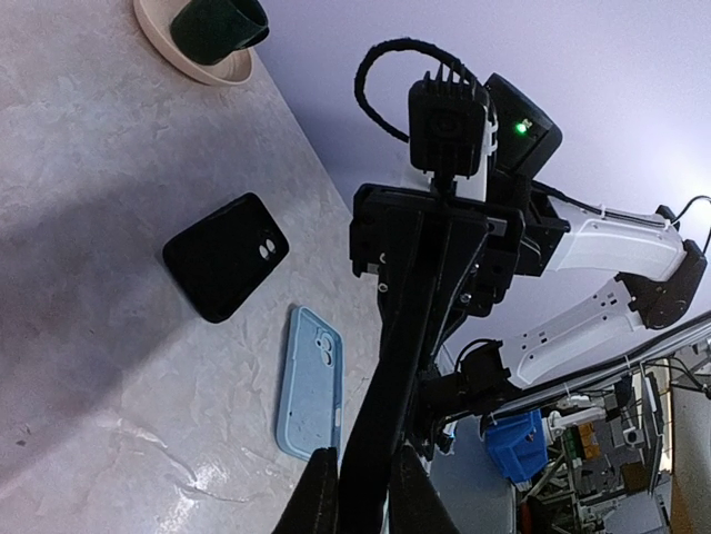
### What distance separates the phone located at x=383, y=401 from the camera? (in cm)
9.9 centimetres.

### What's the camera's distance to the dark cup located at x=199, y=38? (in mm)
359 millimetres.

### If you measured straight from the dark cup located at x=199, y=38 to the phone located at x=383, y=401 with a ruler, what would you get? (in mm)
428 millimetres.

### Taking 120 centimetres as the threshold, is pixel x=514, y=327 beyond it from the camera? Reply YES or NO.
NO.

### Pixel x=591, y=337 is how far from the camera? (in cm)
44.4 centimetres.

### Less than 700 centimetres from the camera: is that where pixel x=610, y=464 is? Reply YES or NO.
YES.

